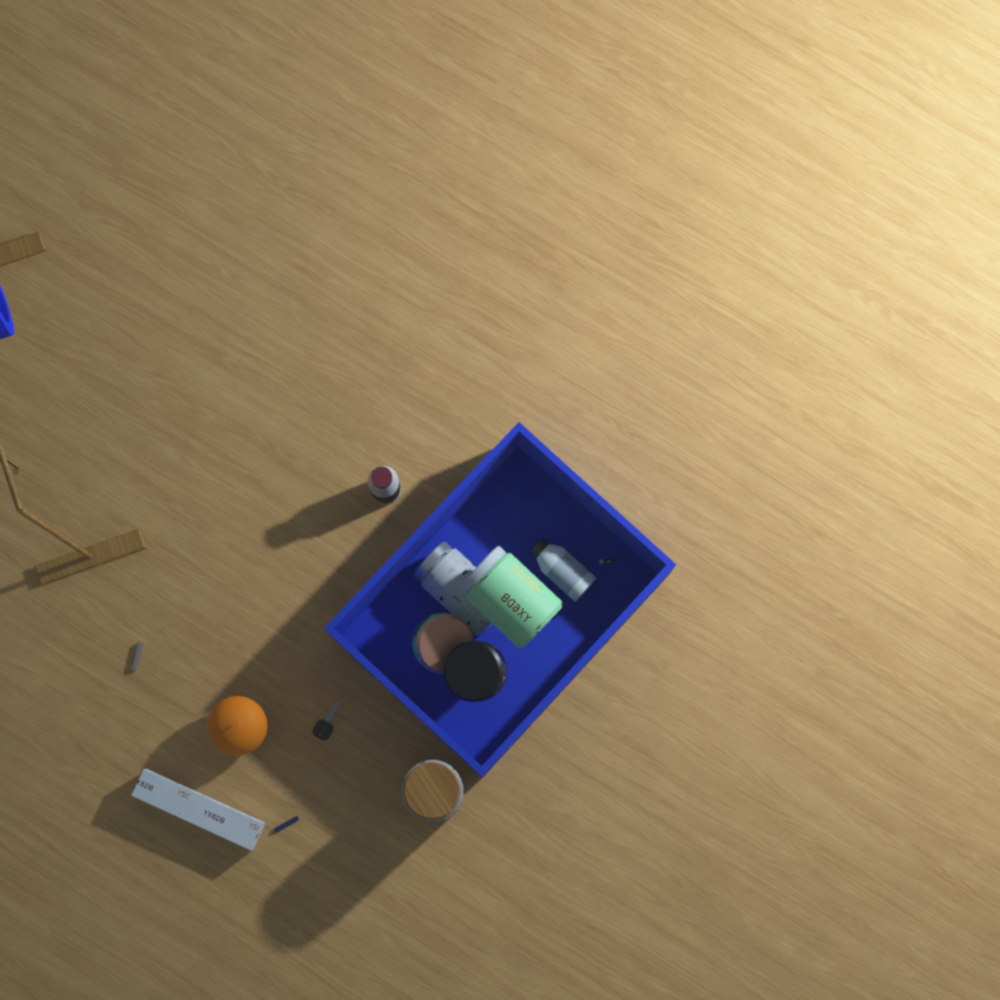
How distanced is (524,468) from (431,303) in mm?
286

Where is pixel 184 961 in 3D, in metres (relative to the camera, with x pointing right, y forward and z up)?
(-0.446, 2.801, -0.652)

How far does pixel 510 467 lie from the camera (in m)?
2.914

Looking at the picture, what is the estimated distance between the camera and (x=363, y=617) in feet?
9.442

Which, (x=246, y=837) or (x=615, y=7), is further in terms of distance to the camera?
(x=615, y=7)

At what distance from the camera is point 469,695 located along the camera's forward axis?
275.1 cm

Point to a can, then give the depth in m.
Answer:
(475, 671), 2.751 m

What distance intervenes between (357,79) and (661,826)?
120.6cm

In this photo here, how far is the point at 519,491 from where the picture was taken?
2.909 m

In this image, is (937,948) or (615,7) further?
(615,7)

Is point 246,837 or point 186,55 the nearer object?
point 246,837

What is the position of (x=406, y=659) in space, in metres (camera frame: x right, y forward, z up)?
(-0.135, 2.868, -0.231)

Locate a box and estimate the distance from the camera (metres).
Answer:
(198, 809), 2.799 metres

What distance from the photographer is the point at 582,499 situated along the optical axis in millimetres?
2867

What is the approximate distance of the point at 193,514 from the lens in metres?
2.904

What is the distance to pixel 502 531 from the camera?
2899 mm

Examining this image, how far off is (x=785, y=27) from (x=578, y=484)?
80.7cm

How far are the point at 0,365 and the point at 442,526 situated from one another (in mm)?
699

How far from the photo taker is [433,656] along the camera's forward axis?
109.82 inches
